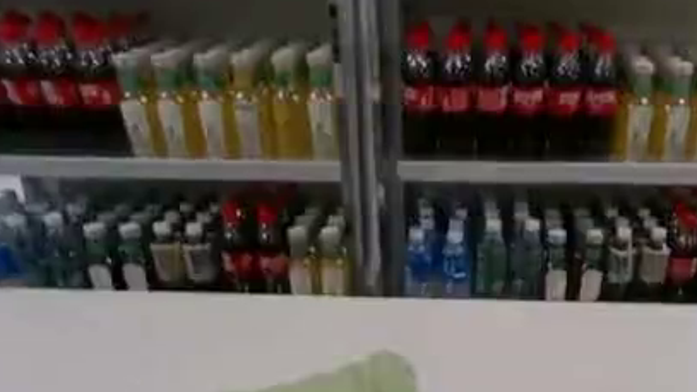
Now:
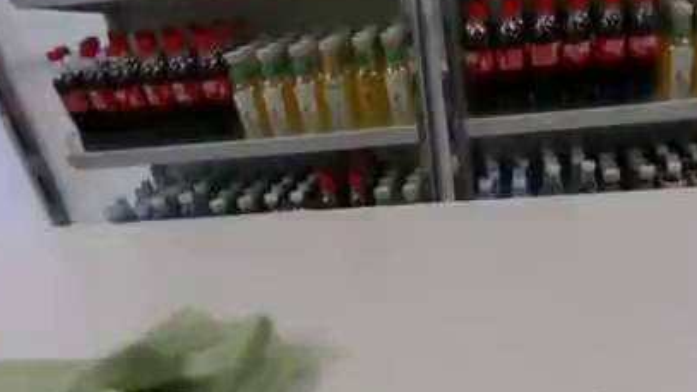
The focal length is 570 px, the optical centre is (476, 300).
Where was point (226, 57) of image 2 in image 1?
[115, 58]
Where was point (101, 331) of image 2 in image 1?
out of view
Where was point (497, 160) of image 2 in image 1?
[432, 205]
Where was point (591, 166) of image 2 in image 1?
[535, 225]
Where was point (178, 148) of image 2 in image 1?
[50, 159]
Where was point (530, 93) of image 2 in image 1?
[473, 139]
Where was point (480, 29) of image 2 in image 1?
[422, 63]
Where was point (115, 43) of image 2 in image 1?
out of view
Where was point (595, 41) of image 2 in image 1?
[548, 91]
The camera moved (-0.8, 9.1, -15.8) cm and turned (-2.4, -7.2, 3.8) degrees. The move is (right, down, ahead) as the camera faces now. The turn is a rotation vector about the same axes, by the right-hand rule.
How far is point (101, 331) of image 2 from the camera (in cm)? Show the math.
In image 1: out of view, so can't triangulate
Estimated depth ≈ 45.9 cm
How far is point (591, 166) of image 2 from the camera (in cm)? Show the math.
In image 1: (535, 225)
Lens distortion: small
Without the rotation = (535, 225) rotated by (2.4, 7.2, -3.8) degrees = (603, 192)
Parallax in y = 192 - 166 = 26 px
Pixels from centre = 192 - 300 = -108 px
Depth = (focal length * move down - pixels from centre * move ahead) / parallax = (570 * 9.1 - (-108) * (-15.8)) / 26 = (5187 - 1706.4) / 26 = 3480.6 / 26 = 133.9 cm
